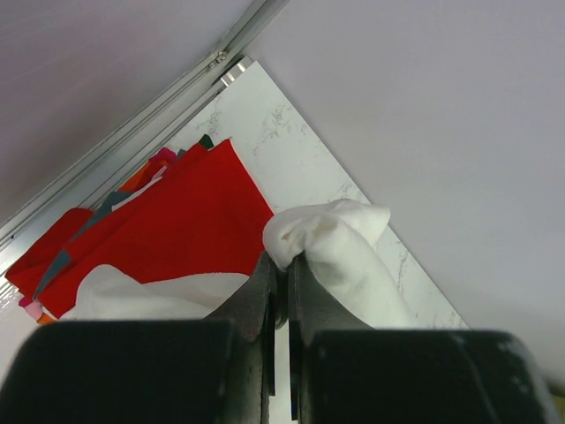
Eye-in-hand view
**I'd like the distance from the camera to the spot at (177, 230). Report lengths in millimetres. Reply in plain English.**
The distance from the camera to the spot at (177, 230) is 303 mm.

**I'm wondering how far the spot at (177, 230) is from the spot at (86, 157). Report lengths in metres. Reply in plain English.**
The estimated distance from the spot at (177, 230) to the spot at (86, 157) is 0.23 m.

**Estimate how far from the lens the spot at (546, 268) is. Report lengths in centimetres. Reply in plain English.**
The camera is separated from the spot at (546, 268) by 56 cm.

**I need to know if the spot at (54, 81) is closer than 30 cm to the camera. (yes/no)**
yes

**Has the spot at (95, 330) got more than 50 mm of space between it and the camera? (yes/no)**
no

